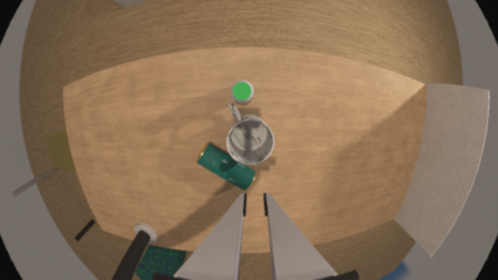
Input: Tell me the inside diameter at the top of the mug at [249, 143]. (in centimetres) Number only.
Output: 8.3
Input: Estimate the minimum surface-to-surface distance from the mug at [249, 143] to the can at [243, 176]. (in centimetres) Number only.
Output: 1.9
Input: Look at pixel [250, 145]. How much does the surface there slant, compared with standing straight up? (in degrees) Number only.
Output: 89
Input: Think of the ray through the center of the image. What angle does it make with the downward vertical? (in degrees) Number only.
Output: 15
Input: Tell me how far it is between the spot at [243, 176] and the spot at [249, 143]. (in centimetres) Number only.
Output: 7.8
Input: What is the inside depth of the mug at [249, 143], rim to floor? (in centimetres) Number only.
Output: 7.5
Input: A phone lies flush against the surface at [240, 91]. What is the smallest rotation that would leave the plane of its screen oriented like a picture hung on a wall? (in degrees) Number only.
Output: 90
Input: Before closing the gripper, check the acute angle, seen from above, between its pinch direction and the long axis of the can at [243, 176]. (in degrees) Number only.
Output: 36
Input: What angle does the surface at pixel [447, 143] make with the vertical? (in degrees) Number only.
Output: 0
